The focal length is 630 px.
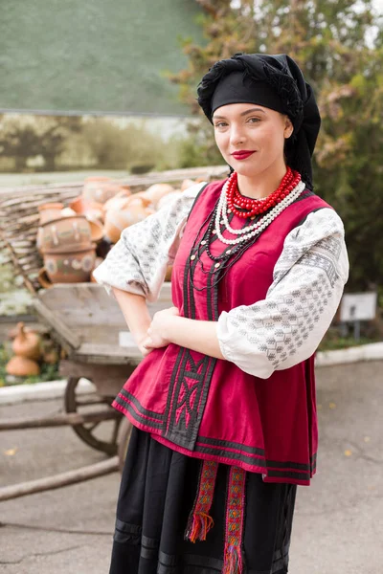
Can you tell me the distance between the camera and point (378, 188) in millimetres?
6027

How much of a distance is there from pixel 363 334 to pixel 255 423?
534 cm

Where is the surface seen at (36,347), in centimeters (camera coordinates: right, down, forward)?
(-130, 51, 531)

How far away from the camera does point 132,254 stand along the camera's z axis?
6.22ft

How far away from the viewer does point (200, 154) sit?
242 inches

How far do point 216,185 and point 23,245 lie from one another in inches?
69.1

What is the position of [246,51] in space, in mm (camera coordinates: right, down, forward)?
(477, -2045, 5488)

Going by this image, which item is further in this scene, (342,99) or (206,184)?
(342,99)

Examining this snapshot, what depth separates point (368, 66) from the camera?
19.0 feet

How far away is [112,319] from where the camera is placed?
9.88 feet

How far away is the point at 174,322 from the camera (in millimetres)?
1662

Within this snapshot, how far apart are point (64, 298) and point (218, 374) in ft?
5.02

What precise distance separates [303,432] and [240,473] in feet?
0.64

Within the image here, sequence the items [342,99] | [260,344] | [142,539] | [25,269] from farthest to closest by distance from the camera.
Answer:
[342,99], [25,269], [142,539], [260,344]

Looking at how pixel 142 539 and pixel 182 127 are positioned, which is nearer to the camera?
pixel 142 539

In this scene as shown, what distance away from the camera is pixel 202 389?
5.37 ft

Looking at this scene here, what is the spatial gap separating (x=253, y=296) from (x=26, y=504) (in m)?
2.33

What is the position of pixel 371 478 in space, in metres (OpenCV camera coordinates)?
(1.04, 1.11, 3.67)

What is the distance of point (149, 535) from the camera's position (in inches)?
67.7

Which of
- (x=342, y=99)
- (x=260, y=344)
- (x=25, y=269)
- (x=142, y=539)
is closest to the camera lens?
(x=260, y=344)

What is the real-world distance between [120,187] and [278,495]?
2693 millimetres

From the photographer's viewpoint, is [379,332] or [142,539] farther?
[379,332]

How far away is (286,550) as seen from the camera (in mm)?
1799
